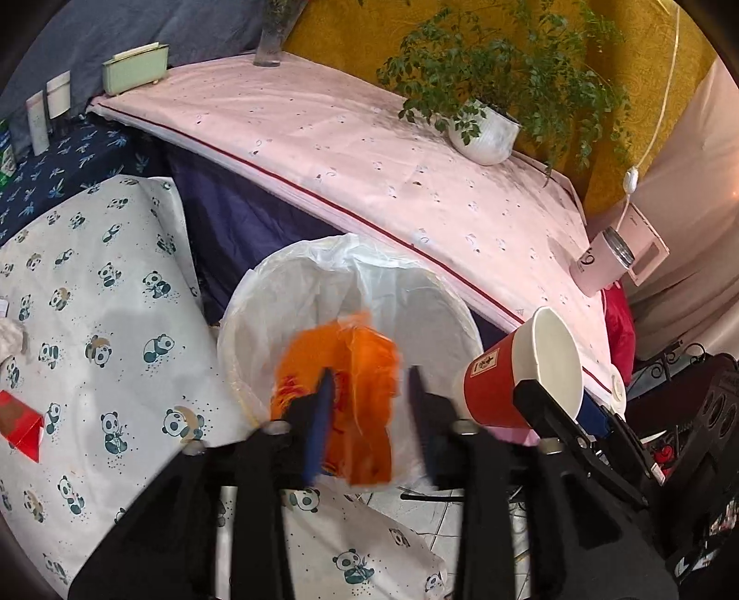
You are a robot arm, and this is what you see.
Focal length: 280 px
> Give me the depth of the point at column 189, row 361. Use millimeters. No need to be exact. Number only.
197
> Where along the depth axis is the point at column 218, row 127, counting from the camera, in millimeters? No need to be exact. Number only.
325
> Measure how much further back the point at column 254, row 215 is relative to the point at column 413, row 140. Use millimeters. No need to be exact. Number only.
86
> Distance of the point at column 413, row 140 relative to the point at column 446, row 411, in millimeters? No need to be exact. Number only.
560
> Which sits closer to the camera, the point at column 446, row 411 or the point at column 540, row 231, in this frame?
point at column 446, row 411
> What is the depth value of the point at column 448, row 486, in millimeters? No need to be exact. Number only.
65
